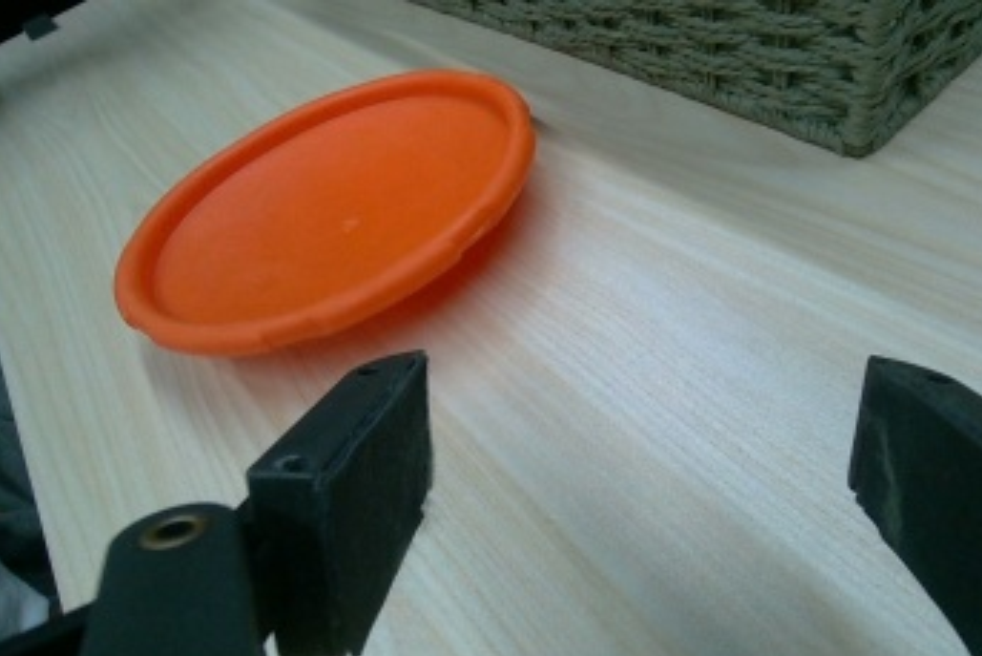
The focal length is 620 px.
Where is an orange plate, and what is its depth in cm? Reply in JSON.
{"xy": [342, 204], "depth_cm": 23.5}
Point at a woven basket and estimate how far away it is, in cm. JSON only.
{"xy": [828, 67], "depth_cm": 18.1}
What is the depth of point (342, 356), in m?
0.195
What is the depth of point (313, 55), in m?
0.337
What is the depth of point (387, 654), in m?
0.136
